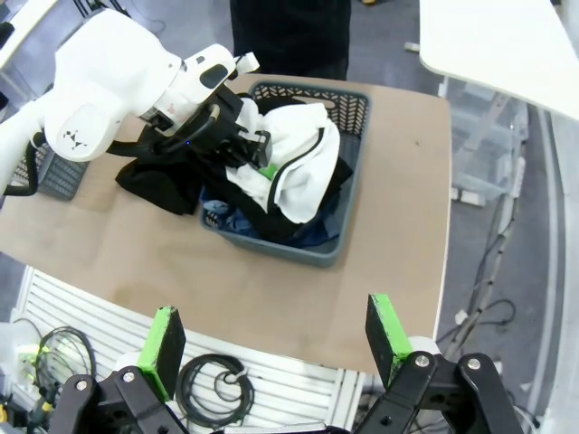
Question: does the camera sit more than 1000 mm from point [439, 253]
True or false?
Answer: false

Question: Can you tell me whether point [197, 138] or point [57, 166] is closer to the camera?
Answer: That's point [197, 138].

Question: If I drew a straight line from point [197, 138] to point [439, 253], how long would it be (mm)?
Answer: About 453 mm apart.

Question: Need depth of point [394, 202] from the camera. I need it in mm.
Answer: Estimated at 600 mm.

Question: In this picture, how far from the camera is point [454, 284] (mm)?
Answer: Approximately 1388 mm.

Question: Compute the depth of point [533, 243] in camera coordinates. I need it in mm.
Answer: It's 1366 mm away.

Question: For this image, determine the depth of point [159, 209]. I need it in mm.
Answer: It's roughly 659 mm from the lens.

